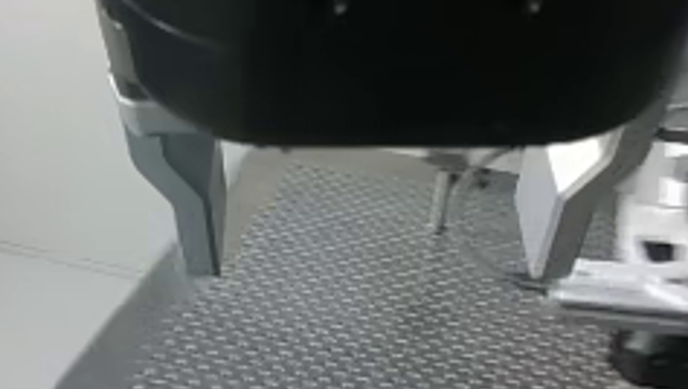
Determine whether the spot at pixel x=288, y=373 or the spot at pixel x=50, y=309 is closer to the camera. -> The spot at pixel x=288, y=373
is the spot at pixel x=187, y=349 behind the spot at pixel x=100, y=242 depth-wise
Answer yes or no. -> No
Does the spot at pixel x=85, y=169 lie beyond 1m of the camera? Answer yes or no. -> Yes
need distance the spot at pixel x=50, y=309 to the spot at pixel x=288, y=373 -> Around 1.27m
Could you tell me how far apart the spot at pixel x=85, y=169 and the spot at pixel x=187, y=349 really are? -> Around 1.20m
